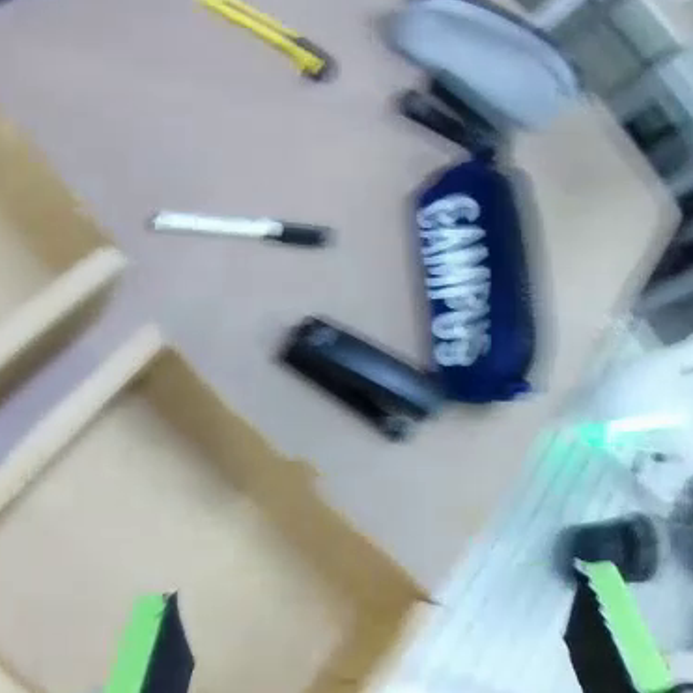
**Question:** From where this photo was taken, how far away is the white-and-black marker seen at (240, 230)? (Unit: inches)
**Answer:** The white-and-black marker seen at (240, 230) sits about 19.6 in away.

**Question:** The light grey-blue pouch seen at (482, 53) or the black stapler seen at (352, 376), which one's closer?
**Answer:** The black stapler sits closer.

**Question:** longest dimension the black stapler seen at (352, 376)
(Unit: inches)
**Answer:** Around 4.5 in, longest side.

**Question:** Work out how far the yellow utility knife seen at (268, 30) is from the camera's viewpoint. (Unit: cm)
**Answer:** It's about 56.4 cm away.

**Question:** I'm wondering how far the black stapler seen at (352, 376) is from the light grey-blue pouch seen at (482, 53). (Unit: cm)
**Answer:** That's roughly 43.5 cm.

